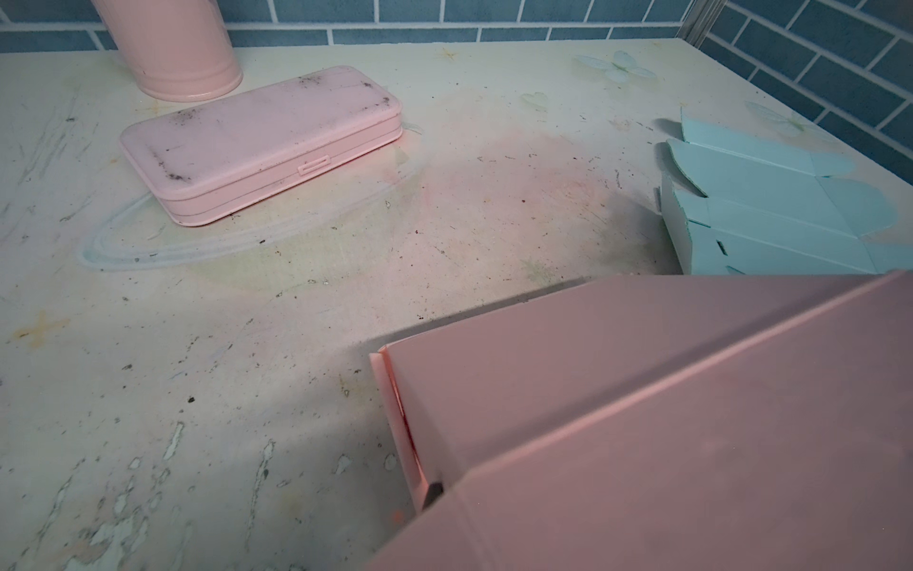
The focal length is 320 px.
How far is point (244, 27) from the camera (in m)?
0.392
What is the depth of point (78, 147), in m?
0.260
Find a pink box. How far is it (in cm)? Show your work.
Position in the image: (223, 153)
Opposite edges: (144, 181), (400, 107)
Size in the image = √((400 - 144)² + (181 - 107)²) = 266 px
Real size ≈ 19.6 cm
Depth = focal length · real size / size in the image = 320 · 19.6 / 266 = 23.6 cm
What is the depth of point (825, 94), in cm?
48.2
